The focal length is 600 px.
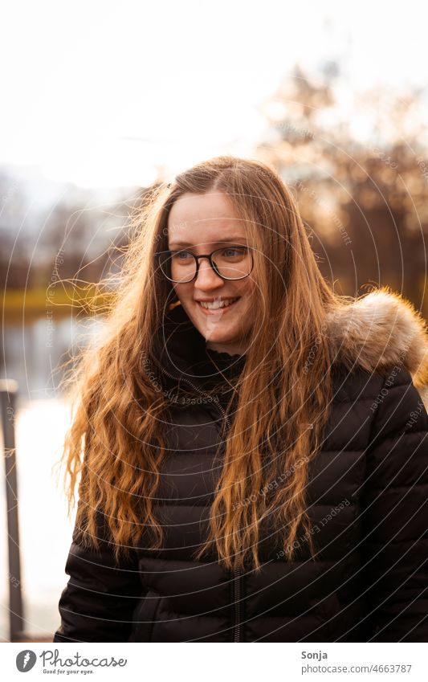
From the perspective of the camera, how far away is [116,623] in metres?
1.01

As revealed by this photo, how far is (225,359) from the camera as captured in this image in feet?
3.42

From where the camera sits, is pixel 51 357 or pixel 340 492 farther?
pixel 51 357

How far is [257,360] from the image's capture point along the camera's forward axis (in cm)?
101

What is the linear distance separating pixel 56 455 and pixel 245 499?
42cm

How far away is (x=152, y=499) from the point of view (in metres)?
1.00

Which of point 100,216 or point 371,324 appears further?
point 100,216

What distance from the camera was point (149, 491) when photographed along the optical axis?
1.01 meters

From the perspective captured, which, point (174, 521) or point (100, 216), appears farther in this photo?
point (100, 216)

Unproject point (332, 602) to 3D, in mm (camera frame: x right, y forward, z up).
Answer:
(183, 928, -403)

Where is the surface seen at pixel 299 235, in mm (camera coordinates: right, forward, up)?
(144, 1008, 176)

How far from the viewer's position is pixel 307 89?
1106 millimetres

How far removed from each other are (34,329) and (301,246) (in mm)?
533

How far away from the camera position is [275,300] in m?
1.01

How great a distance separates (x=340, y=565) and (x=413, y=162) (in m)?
0.73

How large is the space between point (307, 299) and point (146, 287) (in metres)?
0.28

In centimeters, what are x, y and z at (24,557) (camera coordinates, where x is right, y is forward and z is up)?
(-53, 168, -61)

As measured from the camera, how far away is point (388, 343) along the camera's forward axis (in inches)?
38.1

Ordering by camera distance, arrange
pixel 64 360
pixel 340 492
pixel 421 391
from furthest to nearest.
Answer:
pixel 64 360
pixel 421 391
pixel 340 492

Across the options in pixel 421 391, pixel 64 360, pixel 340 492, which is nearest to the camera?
pixel 340 492

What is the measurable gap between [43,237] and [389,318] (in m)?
0.66

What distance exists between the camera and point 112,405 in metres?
1.06

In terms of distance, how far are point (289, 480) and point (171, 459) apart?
20 cm
